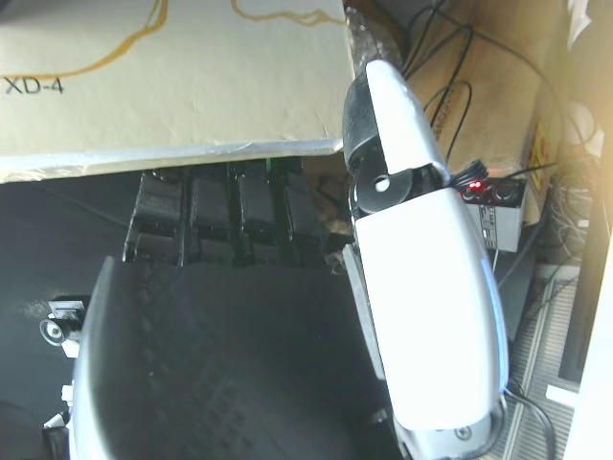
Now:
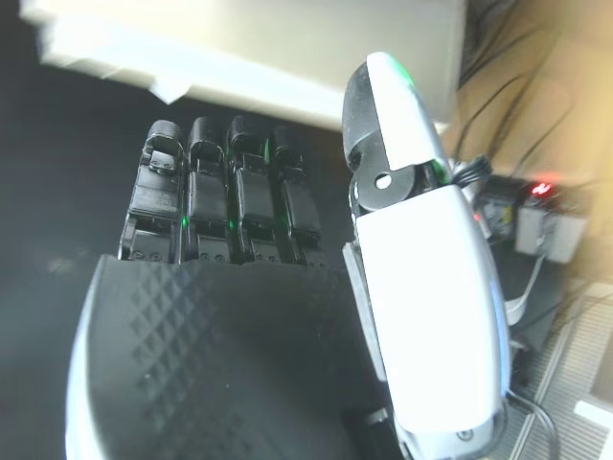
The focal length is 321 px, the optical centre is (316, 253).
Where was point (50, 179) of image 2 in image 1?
out of view
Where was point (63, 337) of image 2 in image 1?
[12, 388]
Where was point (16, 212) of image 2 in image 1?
out of view
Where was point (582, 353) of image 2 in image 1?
[560, 335]
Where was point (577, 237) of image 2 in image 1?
[517, 225]
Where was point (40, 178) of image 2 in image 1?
out of view
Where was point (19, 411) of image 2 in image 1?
out of view
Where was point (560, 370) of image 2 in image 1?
[542, 355]
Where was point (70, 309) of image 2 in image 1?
[17, 357]
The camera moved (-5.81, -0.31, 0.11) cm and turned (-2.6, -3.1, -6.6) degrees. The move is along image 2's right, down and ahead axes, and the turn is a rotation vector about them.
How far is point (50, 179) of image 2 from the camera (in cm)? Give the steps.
Match in image 1: out of view, so can't triangulate
Estimated depth ~ 48.2 cm
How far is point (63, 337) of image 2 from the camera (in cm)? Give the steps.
Match in image 1: (12, 388)
Lens distortion: too large to triangulate
Estimated depth ~ 53.4 cm
